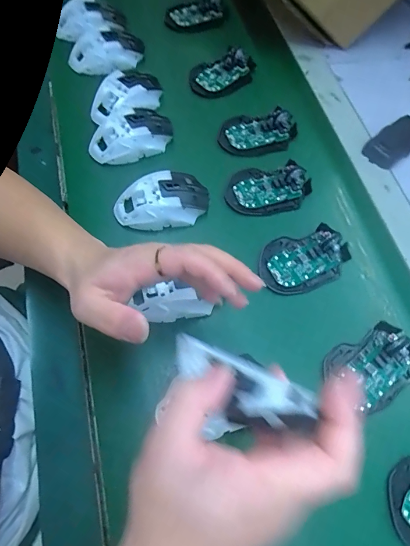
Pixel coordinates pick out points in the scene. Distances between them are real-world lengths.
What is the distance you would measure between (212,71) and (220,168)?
7.54 inches

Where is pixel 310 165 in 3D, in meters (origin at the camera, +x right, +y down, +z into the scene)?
(0.149, -0.153, 0.512)

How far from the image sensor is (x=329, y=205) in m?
0.49

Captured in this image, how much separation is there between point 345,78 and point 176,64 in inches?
11.22

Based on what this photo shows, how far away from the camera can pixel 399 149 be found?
1.759 ft

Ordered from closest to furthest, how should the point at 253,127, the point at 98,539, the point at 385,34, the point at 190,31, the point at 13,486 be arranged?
the point at 98,539
the point at 13,486
the point at 253,127
the point at 190,31
the point at 385,34

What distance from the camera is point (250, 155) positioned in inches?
20.37

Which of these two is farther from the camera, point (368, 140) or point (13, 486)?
point (368, 140)

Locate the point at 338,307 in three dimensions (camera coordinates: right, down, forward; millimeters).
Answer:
(159, 41, 433)

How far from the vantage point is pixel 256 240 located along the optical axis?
46.4 centimetres

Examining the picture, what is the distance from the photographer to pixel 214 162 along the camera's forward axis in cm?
50.7

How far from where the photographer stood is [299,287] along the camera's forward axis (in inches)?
17.15

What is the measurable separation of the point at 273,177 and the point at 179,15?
36.6 cm

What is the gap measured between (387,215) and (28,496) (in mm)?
560

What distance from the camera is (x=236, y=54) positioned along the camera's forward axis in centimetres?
58.0

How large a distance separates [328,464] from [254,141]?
0.45m

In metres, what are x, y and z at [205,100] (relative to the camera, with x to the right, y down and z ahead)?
(0.000, -0.267, 0.559)

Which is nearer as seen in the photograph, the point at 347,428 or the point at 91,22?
the point at 347,428

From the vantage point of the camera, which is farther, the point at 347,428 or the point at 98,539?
the point at 98,539

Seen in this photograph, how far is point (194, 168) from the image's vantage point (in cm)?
50.0

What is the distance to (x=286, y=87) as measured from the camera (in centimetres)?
59.7

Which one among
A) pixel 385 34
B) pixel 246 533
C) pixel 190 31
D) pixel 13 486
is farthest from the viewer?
pixel 385 34

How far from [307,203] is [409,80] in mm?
344
